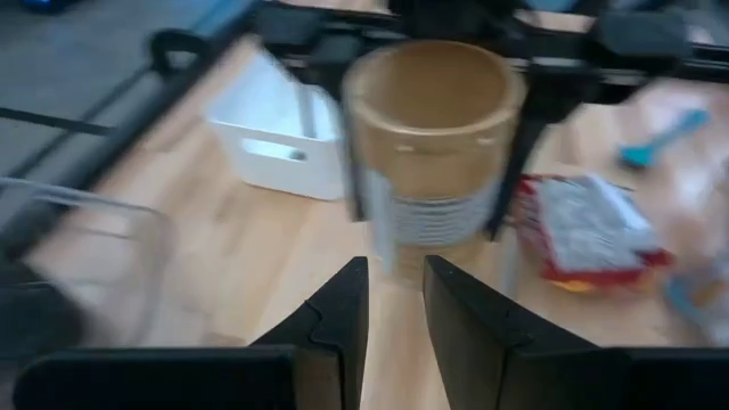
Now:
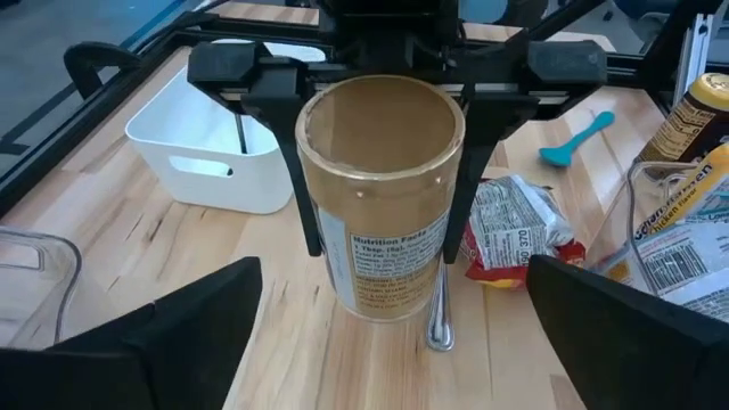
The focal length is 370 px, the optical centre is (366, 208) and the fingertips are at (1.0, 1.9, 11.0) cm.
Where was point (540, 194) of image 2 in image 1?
[620, 195]
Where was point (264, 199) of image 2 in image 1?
[327, 185]
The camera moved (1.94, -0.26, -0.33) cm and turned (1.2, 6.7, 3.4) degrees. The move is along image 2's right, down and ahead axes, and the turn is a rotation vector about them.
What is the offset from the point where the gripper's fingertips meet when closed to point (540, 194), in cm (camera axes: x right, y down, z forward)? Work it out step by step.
Same point in image 1: (620, 195)
Lens distortion: small, but the parallax is too slight for a reliable depth
Depth by eye ≈ 31.1 cm
Right of the camera = (x − centre x) × depth ÷ focal length = (540 − 366) × 31.1 ÷ 370 = 14.6 cm
Down from the camera = (y − centre y) × depth ÷ focal length = (194 − 208) × 31.1 ÷ 370 = -1.2 cm
From the fingertips = (right, down, depth) − fingertips = (14.6, -1.2, 31.1) − (1.0, 1.9, 11.0) = (13.6, -3.1, 20.1) cm
Between the fingers? no
